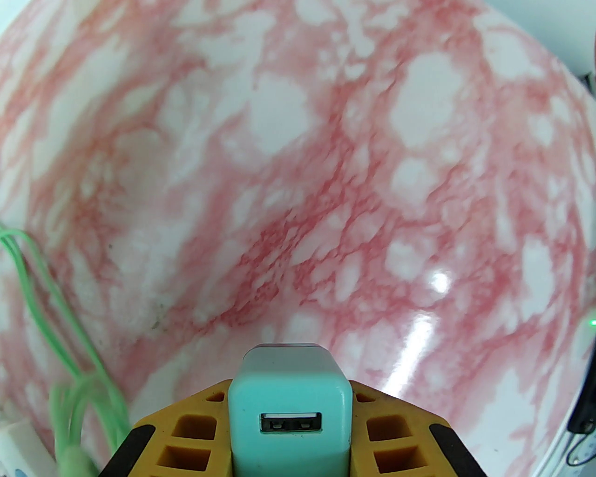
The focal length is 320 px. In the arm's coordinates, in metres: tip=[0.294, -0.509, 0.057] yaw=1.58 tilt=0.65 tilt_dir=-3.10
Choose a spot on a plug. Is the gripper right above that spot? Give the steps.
Plug: at (289, 400)
Where the gripper would land: (272, 384)
Gap right in the image ~ 0.004 m
Gap up in the image ~ 0.008 m, after correcting for the viewing angle (in raw pixels, the point is below the landing spot)
Image right, in the arm's axes = (cos(yaw), sin(yaw)) = (cos(1.58), sin(1.58)) = (-0.009, 1.000)
Image up, in the arm's axes = (-sin(yaw), cos(yaw)) = (-1.000, -0.009)
Move = gap right * image right + gap up * image up = 0.004 * (-0.009, 1.000) + 0.008 * (-1.000, -0.009) = (-0.008, 0.004) m
Target = tip + move = (0.294, -0.509) + (-0.008, 0.004) = (0.286, -0.505) m
Length of the move = sqrt((-0.008)**2 + 0.004**2) = 0.009 m
Lined up (within 0.02 m)? 0.009 < 0.02, so yes
